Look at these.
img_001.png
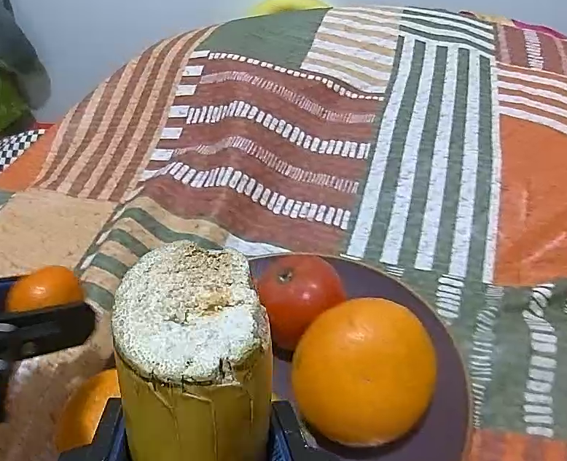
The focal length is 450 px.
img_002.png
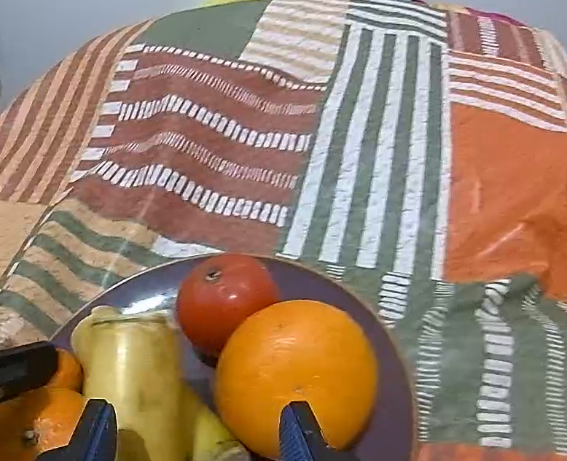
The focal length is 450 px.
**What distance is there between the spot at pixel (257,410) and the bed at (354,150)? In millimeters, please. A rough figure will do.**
~226 millimeters

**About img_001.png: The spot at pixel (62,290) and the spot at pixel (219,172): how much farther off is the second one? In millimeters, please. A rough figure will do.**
~173 millimeters

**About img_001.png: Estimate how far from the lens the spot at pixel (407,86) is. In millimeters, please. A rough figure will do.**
~408 millimeters

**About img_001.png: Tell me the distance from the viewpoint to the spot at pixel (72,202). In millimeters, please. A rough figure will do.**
~370 millimeters

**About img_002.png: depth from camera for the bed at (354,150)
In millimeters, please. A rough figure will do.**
~332 millimeters

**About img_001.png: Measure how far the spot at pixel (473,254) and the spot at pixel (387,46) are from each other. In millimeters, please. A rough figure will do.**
~257 millimeters

